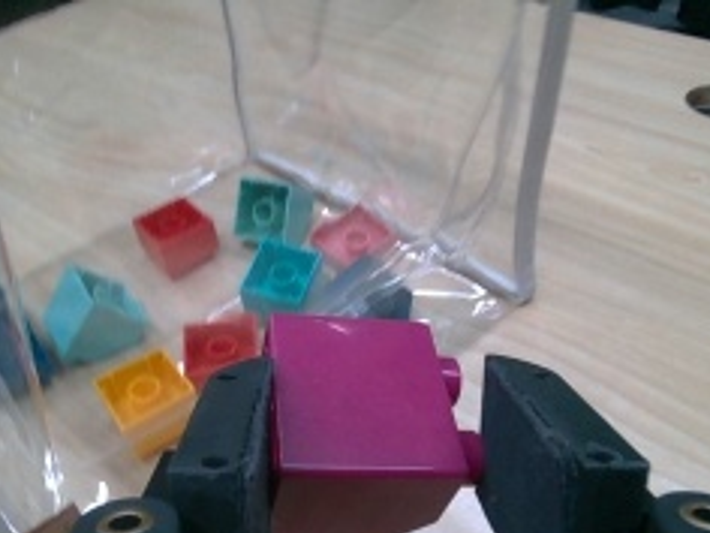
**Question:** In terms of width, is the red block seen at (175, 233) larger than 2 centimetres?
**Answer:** yes

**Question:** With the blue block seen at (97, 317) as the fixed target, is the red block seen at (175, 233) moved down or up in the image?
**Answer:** down

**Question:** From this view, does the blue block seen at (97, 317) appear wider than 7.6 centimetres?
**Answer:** no

